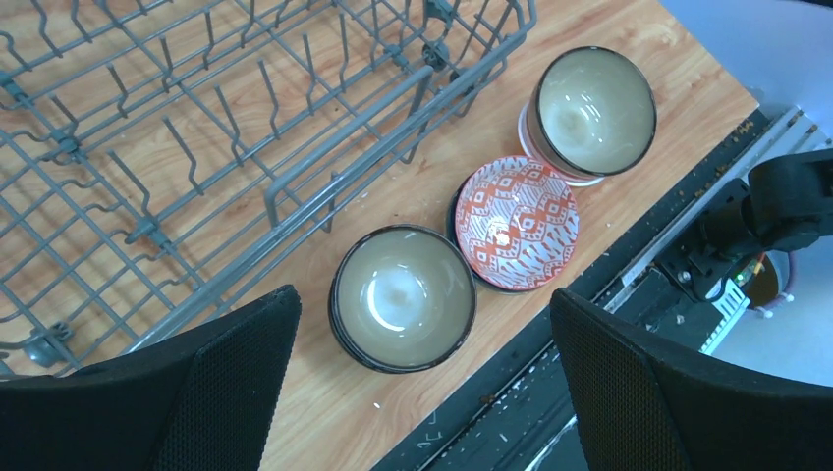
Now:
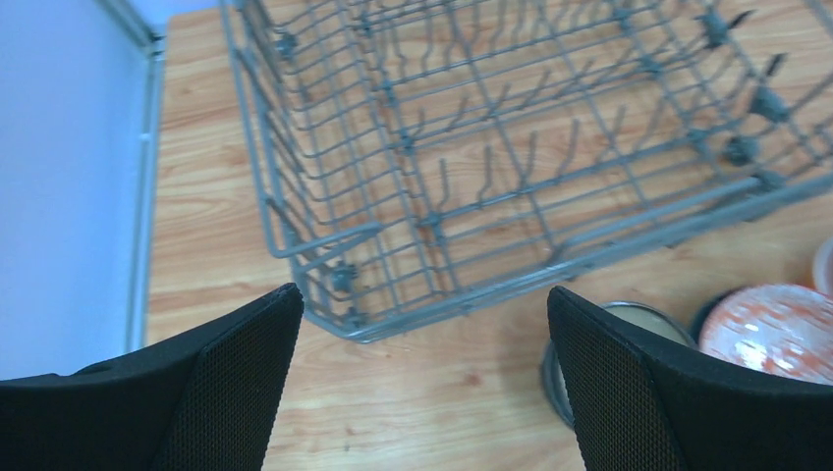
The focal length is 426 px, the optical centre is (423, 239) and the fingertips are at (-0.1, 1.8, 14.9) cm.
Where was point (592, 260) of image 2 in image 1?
[326, 199]
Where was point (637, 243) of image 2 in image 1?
[361, 164]
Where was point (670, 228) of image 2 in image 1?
[385, 136]
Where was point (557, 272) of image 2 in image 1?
[295, 225]
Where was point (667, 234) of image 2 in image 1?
[385, 143]
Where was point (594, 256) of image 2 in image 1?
[324, 194]
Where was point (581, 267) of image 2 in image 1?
[322, 211]
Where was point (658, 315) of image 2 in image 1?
[412, 229]
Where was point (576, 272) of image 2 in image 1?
[322, 218]
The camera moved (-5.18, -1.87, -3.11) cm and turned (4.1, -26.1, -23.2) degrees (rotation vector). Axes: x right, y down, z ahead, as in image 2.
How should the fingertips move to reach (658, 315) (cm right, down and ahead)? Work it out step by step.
Same point in image 1: (412, 229)
Lens distortion: small
With the camera's turn undone = (412, 229) rotated by (-4.1, 26.1, 23.2) degrees = (611, 298)
Parallax in x = 611 − 658 = -47 px
Pixels from centre = 611 − 423 = 188 px
Depth = (focal length × move right − pixels from centre × move ahead) ÷ parallax = (426 × (-5.18) − 188 × (-3.11)) ÷ (-47) = (-2206.68 − (-584.68)) ÷ (-47) = -1622 ÷ (-47) = 34.5 cm
Right of the camera ≈ 19.2 cm
Down from the camera ≈ 6.2 cm
From the fingertips = (right, down, depth) − fingertips = (19.2, 6.2, 34.5) − (-0.1, 1.8, 14.9) = (19.3, 4.4, 19.6) cm
Would closing now pinch that exact spot? no
